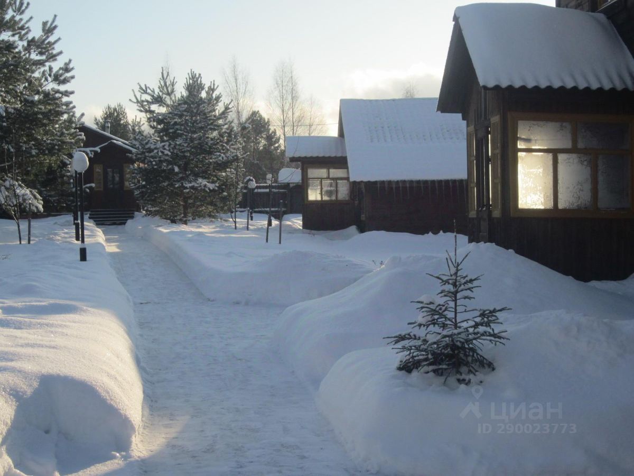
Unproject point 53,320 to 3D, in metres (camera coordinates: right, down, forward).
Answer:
(-2.84, 0.88, 7.21)

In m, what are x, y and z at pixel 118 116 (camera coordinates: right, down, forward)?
(-18.25, -11.17, 61.44)

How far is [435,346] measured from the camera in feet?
16.9

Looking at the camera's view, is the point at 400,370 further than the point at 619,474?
Yes

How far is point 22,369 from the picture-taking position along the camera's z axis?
496 centimetres

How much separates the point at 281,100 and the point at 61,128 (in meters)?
31.1

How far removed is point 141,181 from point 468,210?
21.9 metres

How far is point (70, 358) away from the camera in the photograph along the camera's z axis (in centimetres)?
562

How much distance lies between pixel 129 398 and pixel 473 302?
444 centimetres

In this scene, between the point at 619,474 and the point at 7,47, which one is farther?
the point at 7,47

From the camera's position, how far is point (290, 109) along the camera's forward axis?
55188mm

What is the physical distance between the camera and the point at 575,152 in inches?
460

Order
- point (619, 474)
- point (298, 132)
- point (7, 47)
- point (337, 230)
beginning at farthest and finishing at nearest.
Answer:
1. point (298, 132)
2. point (337, 230)
3. point (7, 47)
4. point (619, 474)

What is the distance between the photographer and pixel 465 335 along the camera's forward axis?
5.09 meters

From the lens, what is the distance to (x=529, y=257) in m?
11.6

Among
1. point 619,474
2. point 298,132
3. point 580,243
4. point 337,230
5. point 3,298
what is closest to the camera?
point 619,474

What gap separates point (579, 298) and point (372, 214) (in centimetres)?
1583

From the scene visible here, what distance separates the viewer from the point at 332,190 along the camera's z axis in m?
28.3

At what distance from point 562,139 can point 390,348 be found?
22.6 feet

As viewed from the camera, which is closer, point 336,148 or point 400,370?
point 400,370

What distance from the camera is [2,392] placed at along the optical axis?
4516 mm

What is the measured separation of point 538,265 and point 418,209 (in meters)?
15.1

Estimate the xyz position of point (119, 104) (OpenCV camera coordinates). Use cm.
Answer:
(-1954, -1321, 6631)
